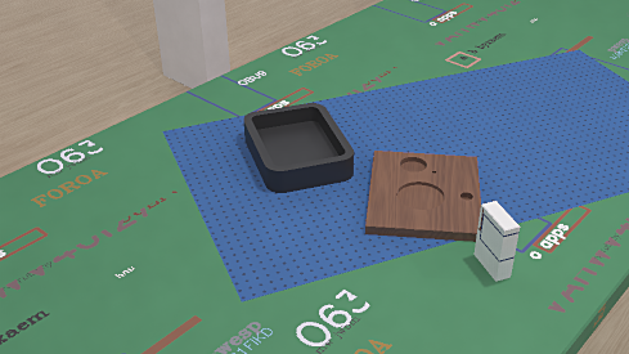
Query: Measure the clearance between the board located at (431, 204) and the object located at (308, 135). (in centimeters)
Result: 2
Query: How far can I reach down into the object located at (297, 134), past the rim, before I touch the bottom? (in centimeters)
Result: 2
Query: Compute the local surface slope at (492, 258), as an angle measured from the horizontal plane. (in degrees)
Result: 90
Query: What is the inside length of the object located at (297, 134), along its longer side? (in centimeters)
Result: 10
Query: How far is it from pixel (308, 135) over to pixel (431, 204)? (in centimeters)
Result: 17
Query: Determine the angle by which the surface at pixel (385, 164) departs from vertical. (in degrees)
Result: 90
